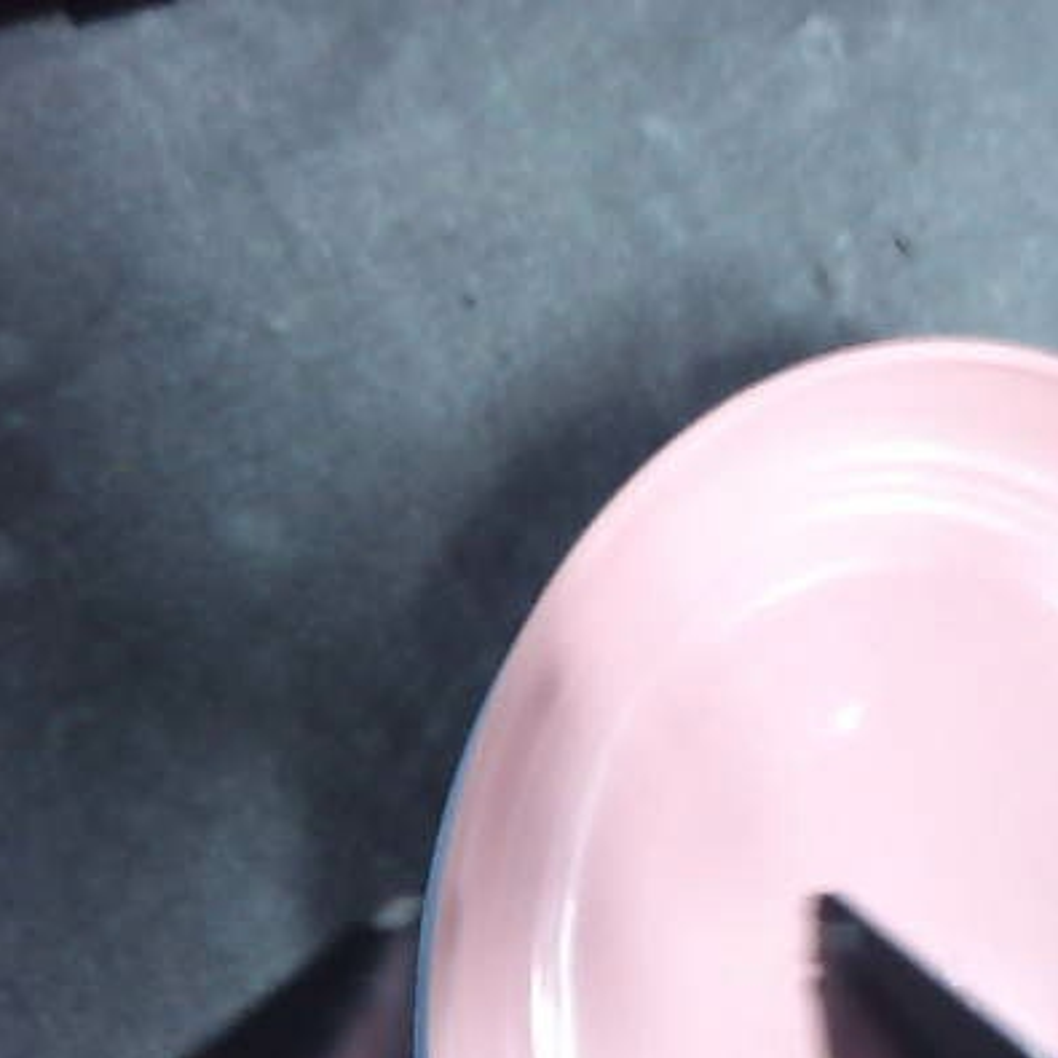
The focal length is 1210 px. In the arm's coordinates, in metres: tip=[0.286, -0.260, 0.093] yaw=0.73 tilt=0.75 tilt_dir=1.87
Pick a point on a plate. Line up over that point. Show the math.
Plate: at (612, 914)
Where the gripper would land: (494, 964)
Gap right in the image ≈ 0.021 m
Gap up in the image ≈ 0.009 m
Image right, in the arm's axes = (cos(yaw), sin(yaw)) = (cos(0.73), sin(0.73)) = (0.745, 0.667)
Image up, in the arm's axes = (-sin(yaw), cos(yaw)) = (-0.667, 0.745)
Move = gap right × image right + gap up × image up = 0.021 × (0.745, 0.667) + 0.009 × (-0.667, 0.745) = (0.010, 0.021) m
New position = tip + move = (0.286, -0.260) + (0.010, 0.021) = (0.296, -0.239) m
Length of the move = √(0.010² + 0.021²) = 0.023 m
Already lined up (within 0.02 m)? 0.023 ≥ 0.02, so no
